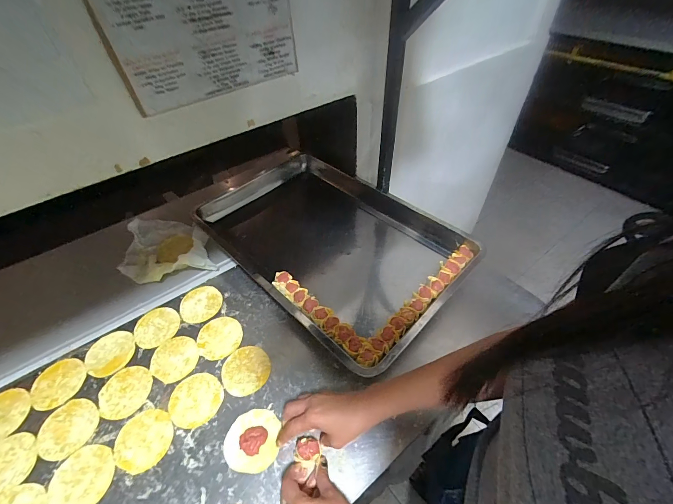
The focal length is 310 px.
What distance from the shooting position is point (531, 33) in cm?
89.4

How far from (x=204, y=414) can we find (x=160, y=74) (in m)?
0.518

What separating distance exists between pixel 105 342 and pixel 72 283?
7.19 inches

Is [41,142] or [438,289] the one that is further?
[438,289]

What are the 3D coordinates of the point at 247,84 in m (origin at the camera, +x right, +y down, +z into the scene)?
(-0.152, -0.287, 0.531)

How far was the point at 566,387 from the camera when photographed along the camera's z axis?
7.61 inches

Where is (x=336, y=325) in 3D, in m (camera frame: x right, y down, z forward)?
(0.000, 0.130, 0.552)

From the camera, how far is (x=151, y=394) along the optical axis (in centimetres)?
51.4

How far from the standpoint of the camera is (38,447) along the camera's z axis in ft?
1.520

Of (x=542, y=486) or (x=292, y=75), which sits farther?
(x=292, y=75)

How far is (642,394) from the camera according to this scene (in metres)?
0.160

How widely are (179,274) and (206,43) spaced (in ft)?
1.492

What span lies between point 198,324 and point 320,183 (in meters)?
0.491

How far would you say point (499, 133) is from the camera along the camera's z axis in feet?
4.055

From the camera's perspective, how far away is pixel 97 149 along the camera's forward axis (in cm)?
46.3

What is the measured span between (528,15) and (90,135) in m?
1.047

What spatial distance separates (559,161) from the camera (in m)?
2.123

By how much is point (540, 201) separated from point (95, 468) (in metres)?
2.368

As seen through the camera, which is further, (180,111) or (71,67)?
(180,111)

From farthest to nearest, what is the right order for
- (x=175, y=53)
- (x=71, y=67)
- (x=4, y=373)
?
(x=4, y=373) > (x=175, y=53) > (x=71, y=67)

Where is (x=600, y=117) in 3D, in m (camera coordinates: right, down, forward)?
(1.619, -0.826, 1.903)

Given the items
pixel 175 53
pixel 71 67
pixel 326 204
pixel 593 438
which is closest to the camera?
pixel 593 438

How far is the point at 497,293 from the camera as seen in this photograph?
630mm
